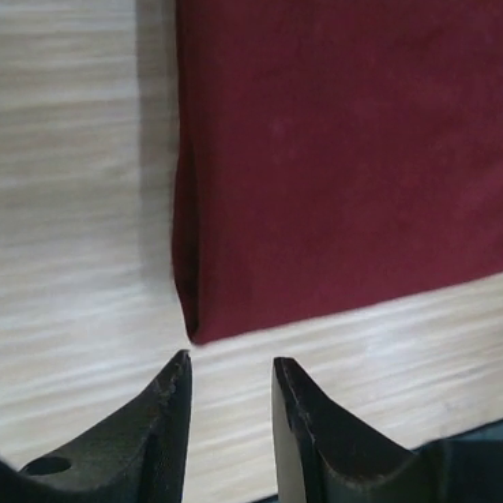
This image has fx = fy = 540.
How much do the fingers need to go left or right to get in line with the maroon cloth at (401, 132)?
Something like 2.2 inches to the right.
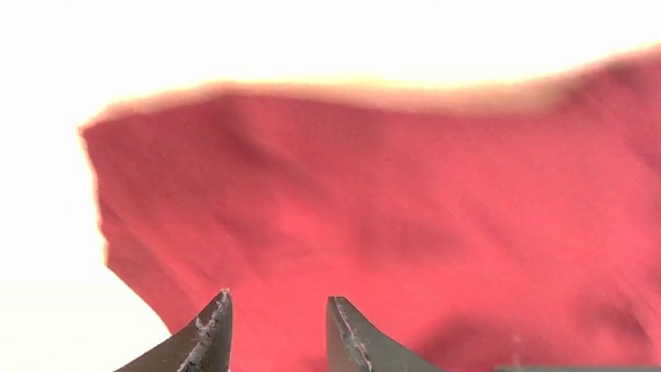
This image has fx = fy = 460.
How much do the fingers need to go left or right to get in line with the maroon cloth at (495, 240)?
Something like 3.6 inches to the right.
